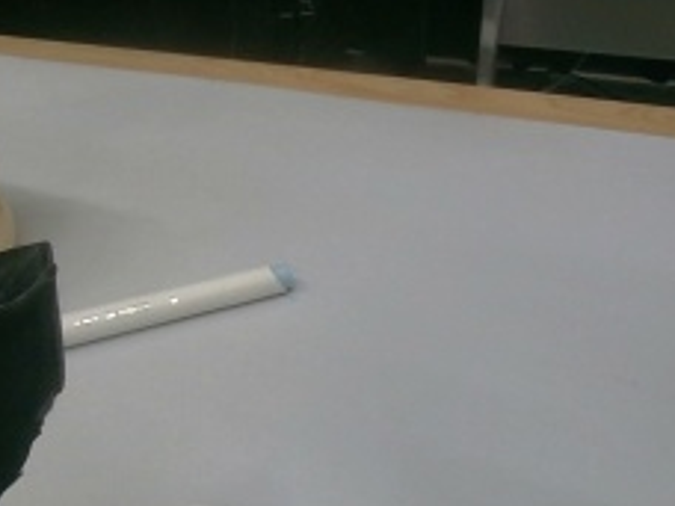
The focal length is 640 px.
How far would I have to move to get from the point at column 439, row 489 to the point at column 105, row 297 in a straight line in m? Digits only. 0.158
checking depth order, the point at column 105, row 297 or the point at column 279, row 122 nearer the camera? point at column 105, row 297
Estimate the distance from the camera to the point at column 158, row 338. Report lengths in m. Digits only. 0.248
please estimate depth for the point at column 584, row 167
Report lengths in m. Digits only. 0.349
